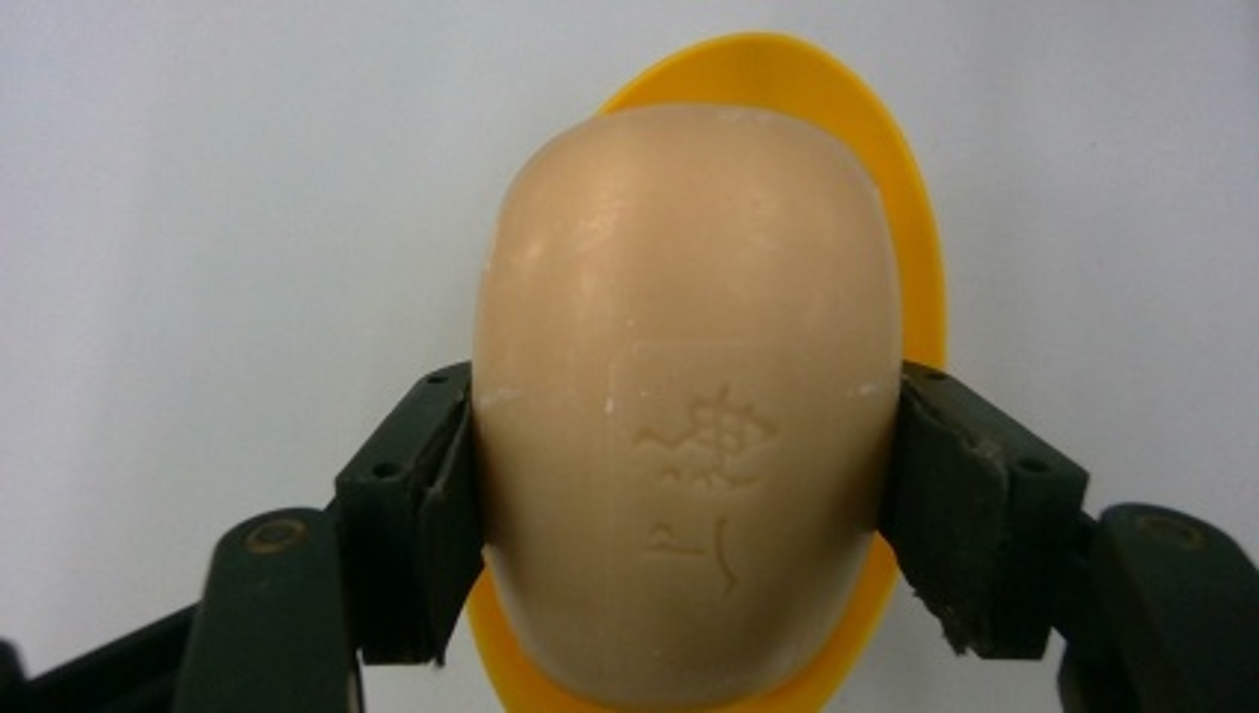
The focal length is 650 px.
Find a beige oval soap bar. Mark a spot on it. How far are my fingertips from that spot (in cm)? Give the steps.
Where the fingertips would meet: pixel (684, 399), depth ≈ 11.4 cm
Beige oval soap bar: pixel (687, 349), depth ≈ 7.2 cm
Forward = object depth − fingertip depth = 7.2 − 11.4 = -4.2 cm
Right of the fingertips ≈ -0.3 cm
Down from the fingertips ≈ -0.8 cm
Straight-line distance = √(forward² + right² + down²) = √((-4.2)² + (-0.3)² + (-0.8)²) = 4.3 cm
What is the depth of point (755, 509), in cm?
7.6
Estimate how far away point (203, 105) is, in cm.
19.1
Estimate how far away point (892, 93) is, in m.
0.177
